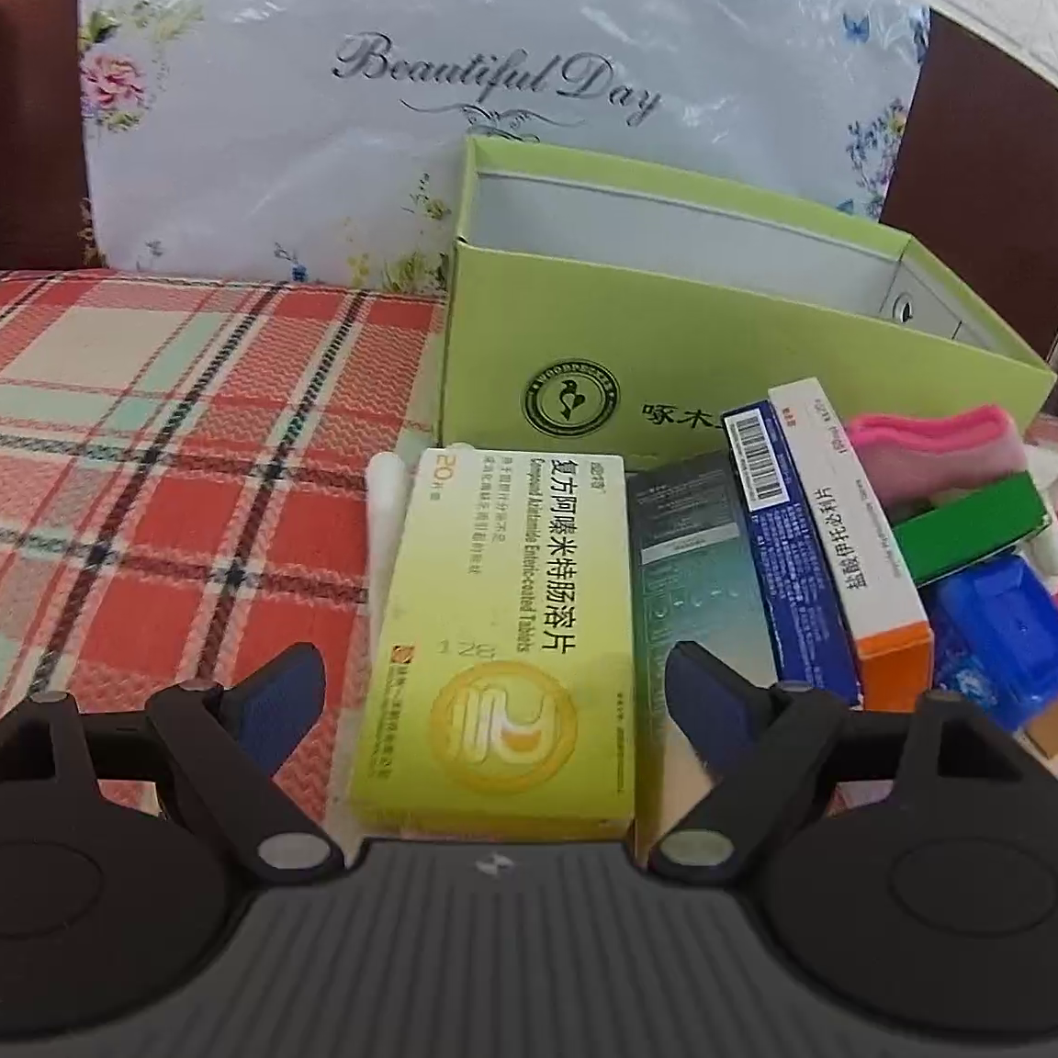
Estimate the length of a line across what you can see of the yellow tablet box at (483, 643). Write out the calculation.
Real span ≈ 6.4 cm
Opposite edges: (380, 639), (632, 650)
Span in the image = √((632 − 380)² + (650 − 639)²) = 252 px
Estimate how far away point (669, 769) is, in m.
0.147
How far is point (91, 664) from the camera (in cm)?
17.0
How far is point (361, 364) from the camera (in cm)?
30.0
